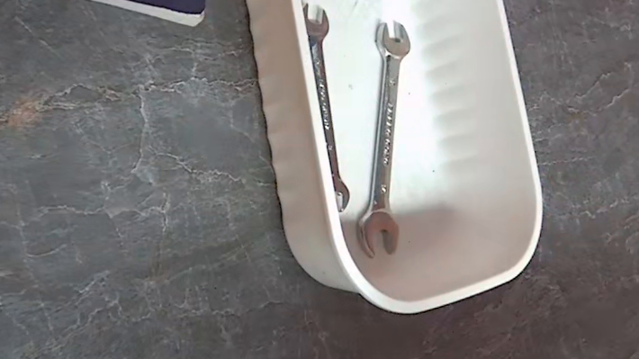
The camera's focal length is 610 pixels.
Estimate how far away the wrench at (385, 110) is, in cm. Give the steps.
Real span ≈ 14.3 cm
Endpoints: (377, 241), (391, 22)
Span in the image = √((391 − 377)² + (241 − 22)²) = 219 px
Distance from the camera = focal length × real span ÷ span in the image = 610 × 14.3 ÷ 219 = 39.8 cm
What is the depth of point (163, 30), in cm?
34.1
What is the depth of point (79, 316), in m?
0.29
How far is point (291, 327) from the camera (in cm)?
34.8
